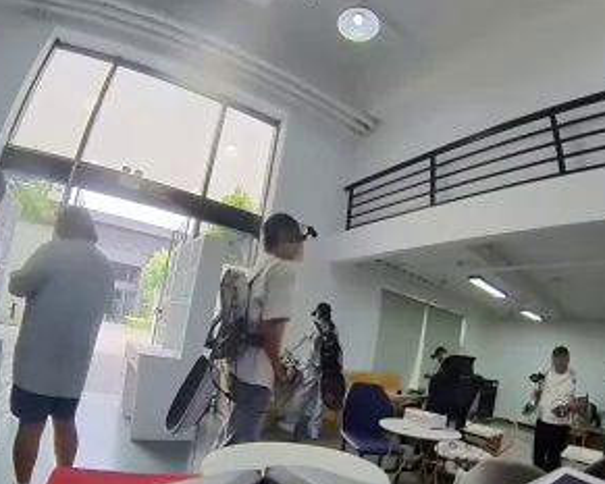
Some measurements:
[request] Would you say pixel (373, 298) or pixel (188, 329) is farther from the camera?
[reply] It's pixel (373, 298).
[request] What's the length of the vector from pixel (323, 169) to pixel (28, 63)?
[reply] It comes to 3.62m.
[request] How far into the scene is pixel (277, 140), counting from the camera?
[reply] I'd estimate 4.07m.
